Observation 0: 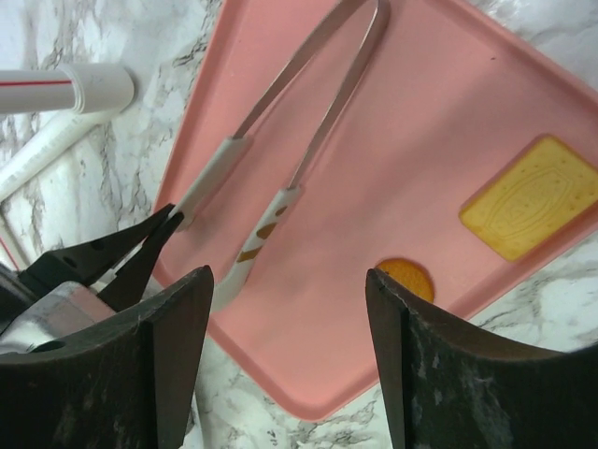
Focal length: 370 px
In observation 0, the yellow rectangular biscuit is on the right.
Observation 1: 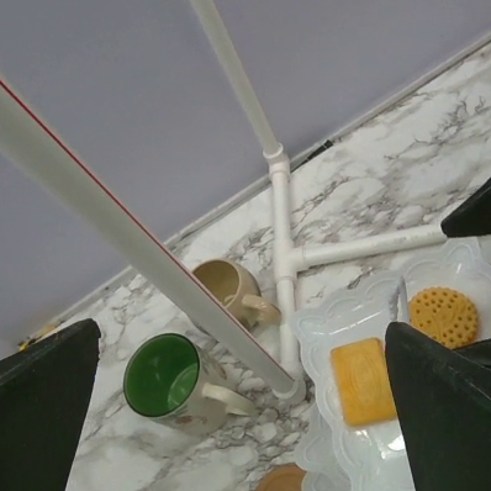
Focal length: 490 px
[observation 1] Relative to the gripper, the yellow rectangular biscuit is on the right.
